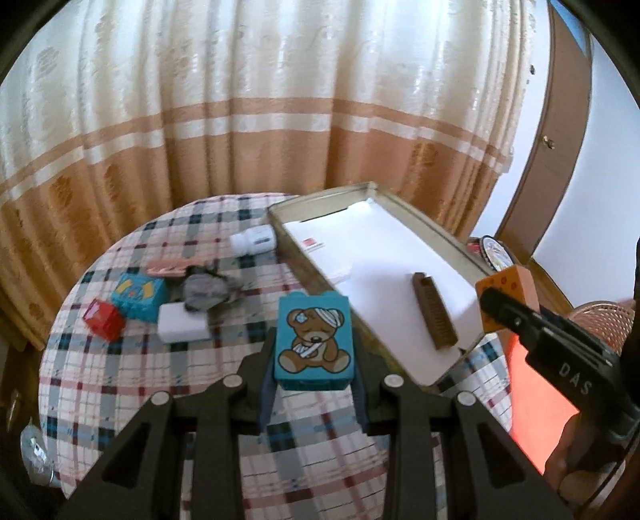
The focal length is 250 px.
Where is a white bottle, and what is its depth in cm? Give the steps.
Location: (254, 240)
Endpoints: (230, 245), (275, 236)
Span in pixels = √((275 − 230)² + (245 − 236)²) = 46 px
Physical span ≈ 5.8 cm
Depth = focal length × physical span ÷ span in pixels = 250 × 5.8 ÷ 46 = 31.5 cm
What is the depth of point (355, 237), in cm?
34.4
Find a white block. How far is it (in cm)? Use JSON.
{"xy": [182, 322], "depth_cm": 20.7}
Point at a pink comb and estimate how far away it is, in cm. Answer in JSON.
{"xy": [170, 267], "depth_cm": 23.3}
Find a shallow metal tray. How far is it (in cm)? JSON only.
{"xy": [404, 212], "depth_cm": 35.5}
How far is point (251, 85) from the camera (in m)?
0.317
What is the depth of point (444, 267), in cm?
31.0
